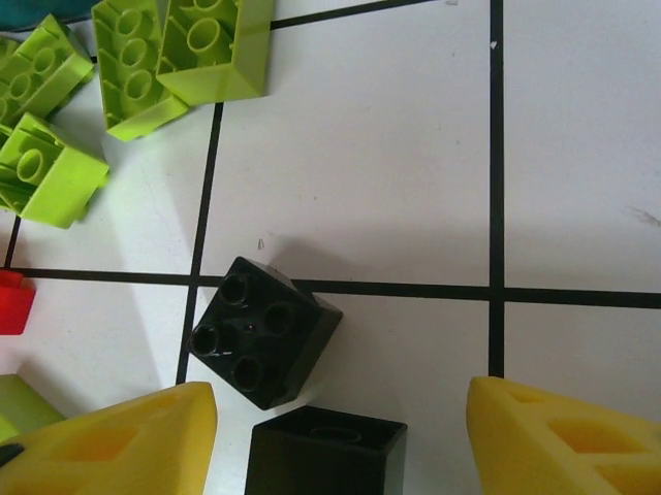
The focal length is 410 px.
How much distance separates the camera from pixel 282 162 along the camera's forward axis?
0.142 meters

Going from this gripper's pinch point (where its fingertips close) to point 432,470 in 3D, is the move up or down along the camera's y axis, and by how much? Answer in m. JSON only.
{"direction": "down", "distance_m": 0.024}

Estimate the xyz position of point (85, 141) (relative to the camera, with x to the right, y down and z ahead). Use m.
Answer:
(-0.107, -0.048, 0.177)

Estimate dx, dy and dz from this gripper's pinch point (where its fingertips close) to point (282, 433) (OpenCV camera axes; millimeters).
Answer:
(-13, 9, 3)

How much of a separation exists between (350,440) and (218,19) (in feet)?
0.467

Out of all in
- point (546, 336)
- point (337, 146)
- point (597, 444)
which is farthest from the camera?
point (337, 146)

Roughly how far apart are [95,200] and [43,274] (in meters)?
0.038

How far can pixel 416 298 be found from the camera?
119 mm

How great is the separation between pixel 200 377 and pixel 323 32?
0.130 m

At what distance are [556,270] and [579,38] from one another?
0.228ft

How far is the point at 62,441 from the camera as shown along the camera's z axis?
65mm

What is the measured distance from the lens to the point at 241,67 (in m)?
0.133

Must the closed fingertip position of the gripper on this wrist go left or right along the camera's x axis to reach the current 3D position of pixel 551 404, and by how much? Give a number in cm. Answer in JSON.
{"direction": "right", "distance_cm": 3.9}

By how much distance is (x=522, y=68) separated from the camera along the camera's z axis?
0.400ft

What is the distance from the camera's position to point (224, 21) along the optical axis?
5.64 inches

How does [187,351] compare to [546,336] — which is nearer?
[546,336]

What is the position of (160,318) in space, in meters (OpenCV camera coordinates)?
(-0.061, 0.024, 0.146)

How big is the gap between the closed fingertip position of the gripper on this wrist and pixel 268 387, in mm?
24

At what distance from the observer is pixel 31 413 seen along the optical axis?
14.5cm

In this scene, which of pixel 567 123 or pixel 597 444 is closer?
pixel 597 444

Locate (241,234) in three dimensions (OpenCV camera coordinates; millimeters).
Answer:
(-31, -6, 142)

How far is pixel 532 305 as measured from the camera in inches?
4.27

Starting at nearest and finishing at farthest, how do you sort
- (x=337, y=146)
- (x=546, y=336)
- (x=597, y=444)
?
(x=597, y=444) → (x=546, y=336) → (x=337, y=146)

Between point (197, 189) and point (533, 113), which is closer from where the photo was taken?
point (533, 113)

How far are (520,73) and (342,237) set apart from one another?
0.073m

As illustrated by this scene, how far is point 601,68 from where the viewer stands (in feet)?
0.376

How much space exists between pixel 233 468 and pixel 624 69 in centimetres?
16.4
